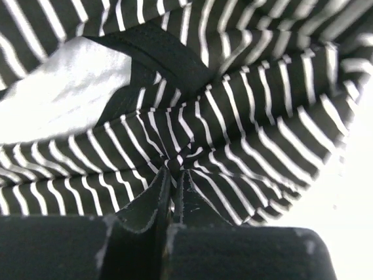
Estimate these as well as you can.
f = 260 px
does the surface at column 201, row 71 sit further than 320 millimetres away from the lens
no

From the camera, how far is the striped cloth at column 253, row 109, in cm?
14.7 centimetres

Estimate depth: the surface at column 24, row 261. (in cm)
3.0 centimetres

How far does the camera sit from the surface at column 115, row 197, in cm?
16.4 centimetres

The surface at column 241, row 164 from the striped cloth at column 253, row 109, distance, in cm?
3.3 centimetres

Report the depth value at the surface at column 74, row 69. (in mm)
140 millimetres

